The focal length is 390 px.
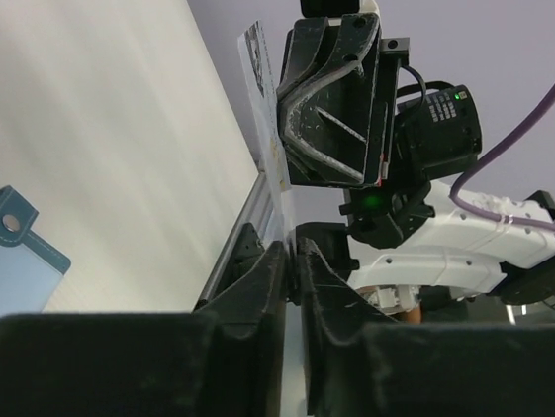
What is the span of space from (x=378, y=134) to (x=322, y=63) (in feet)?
0.165

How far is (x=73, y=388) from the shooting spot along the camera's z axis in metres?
0.032

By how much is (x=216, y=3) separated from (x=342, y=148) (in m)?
0.538

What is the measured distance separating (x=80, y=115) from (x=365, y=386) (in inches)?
13.68

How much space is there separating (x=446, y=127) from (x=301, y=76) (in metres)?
0.148

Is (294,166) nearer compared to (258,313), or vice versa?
(258,313)

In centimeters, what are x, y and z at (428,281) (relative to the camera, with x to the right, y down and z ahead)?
(18.1, 8.7, 45.7)

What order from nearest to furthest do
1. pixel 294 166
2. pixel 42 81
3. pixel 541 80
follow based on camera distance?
pixel 294 166, pixel 42 81, pixel 541 80

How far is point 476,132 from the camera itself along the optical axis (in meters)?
0.278

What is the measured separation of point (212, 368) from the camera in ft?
0.108

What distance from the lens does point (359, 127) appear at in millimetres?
213

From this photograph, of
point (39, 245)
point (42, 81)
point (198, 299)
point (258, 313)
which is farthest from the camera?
point (198, 299)

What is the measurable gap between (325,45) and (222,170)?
35.1 cm

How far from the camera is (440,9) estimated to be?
1.883 feet

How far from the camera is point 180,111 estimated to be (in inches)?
18.88

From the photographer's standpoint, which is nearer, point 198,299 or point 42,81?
point 42,81

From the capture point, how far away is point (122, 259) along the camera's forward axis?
0.328 meters

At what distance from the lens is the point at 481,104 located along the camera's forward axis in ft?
2.093

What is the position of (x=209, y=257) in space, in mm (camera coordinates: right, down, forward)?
(-81, 58, 466)

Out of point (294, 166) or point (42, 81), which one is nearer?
point (294, 166)

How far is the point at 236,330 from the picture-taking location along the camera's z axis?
0.139 feet

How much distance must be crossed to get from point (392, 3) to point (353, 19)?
43.2 cm

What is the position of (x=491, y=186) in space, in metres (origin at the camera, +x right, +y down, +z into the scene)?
(0.412, -0.042, 0.726)
